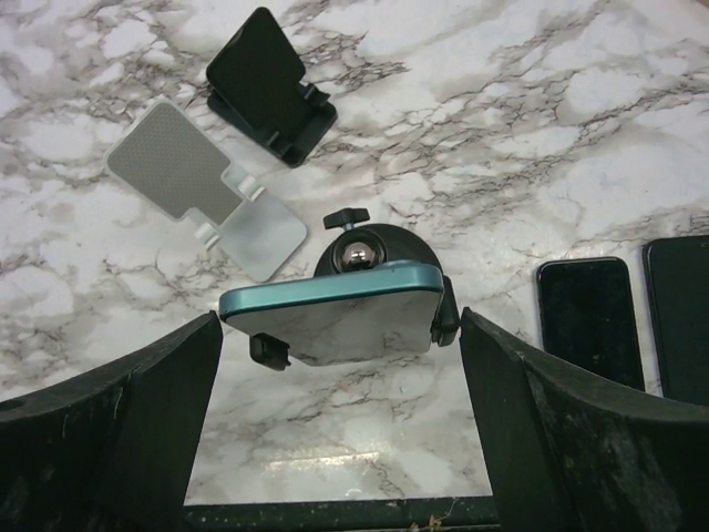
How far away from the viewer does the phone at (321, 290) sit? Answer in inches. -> 5.7 in
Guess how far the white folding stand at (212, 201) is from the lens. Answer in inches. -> 13.0 in
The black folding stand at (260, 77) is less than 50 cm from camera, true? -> yes
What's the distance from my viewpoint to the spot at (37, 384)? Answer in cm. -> 39.9 cm
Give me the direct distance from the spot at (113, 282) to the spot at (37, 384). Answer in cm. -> 11.7 cm
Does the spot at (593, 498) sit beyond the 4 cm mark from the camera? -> yes
